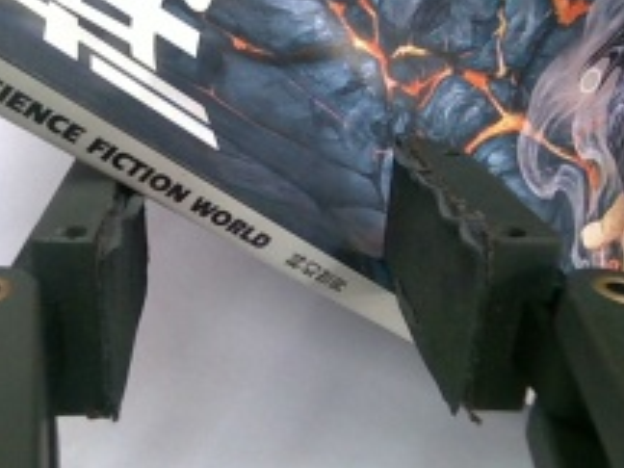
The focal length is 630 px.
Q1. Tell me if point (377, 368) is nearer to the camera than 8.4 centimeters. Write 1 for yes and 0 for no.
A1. 0

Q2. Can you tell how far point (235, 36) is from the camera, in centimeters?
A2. 12.8

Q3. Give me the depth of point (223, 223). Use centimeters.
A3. 11.4

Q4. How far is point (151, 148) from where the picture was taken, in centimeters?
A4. 8.9

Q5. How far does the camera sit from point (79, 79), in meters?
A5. 0.084

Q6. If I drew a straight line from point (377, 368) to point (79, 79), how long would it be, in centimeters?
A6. 15.0

